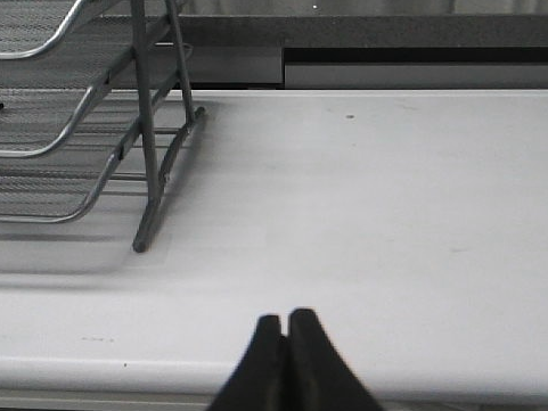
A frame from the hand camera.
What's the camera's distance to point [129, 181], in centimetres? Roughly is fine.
I'd say 54 cm.

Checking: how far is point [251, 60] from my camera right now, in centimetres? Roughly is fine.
Close to 73 cm.

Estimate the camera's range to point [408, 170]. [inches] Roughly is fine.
The depth is 22 in.

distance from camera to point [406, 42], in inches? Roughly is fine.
Close to 28 in.

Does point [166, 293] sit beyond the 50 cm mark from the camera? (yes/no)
no

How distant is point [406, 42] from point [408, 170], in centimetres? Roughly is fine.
I get 23 cm.

